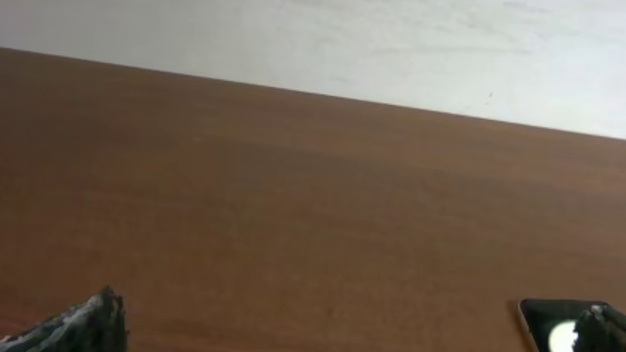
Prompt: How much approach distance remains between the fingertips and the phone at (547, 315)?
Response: 18.2 centimeters

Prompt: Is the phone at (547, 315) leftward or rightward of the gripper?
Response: right

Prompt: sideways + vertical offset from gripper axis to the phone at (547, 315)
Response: right 13.0 centimeters / down 17.4 centimeters

